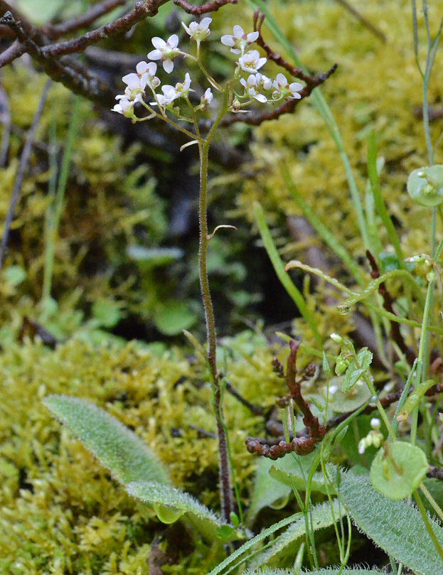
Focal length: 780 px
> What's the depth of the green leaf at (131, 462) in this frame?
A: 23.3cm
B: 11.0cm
A
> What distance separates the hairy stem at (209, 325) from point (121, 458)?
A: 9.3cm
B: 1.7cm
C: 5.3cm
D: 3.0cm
C
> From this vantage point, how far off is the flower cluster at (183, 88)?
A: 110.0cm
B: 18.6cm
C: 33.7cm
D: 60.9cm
B
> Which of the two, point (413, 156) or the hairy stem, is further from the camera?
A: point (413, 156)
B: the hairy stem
A
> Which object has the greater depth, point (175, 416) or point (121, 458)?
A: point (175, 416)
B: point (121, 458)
A
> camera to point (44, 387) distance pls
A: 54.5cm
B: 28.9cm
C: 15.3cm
B
